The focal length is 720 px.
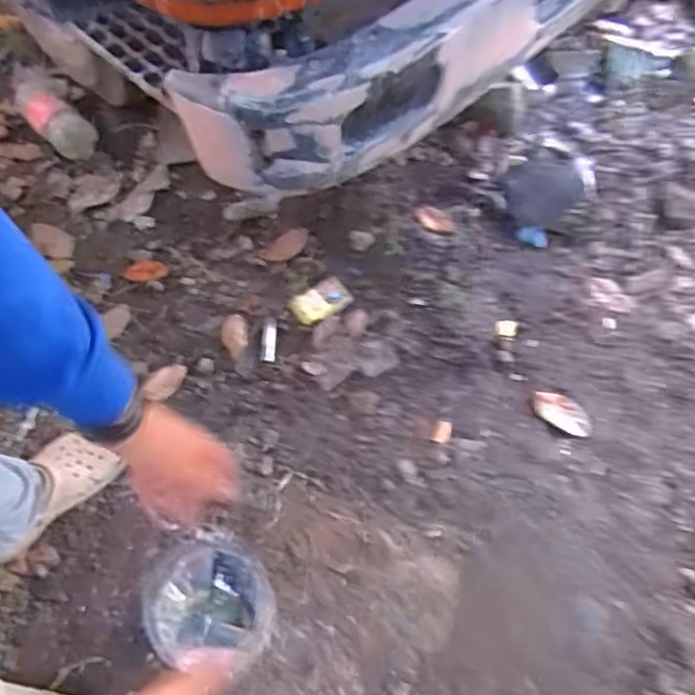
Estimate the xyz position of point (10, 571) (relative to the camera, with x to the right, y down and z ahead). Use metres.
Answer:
(-0.552, 0.366, 1.182)

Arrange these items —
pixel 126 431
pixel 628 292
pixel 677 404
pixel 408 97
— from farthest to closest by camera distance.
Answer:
pixel 628 292 → pixel 677 404 → pixel 408 97 → pixel 126 431

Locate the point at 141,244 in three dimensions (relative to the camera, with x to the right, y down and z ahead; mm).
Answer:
(-439, -221, 1505)

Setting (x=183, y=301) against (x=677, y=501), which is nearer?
(x=677, y=501)

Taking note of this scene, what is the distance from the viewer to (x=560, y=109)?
5.422ft

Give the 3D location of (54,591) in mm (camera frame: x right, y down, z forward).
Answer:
(-471, 390, 1165)

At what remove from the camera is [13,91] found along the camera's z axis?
1701 millimetres

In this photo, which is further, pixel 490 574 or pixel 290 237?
pixel 290 237

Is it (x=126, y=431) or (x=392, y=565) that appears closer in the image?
(x=126, y=431)

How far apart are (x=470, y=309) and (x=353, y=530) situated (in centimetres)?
49.8

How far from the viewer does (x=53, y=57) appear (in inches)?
68.43

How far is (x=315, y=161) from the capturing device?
0.989 meters

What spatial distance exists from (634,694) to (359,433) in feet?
1.862

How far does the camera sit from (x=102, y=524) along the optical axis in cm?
123.1

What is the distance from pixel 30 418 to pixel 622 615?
41.49 inches

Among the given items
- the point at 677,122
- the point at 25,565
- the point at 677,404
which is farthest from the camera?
the point at 677,122

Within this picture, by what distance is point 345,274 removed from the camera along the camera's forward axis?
147.7 centimetres

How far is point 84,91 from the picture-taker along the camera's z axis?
5.593 ft

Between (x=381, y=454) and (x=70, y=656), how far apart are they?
0.589m

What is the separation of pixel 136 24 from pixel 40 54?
0.765 m

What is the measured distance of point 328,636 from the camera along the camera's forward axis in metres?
1.161

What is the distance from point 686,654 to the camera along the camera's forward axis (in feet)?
3.753

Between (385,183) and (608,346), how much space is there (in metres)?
0.554
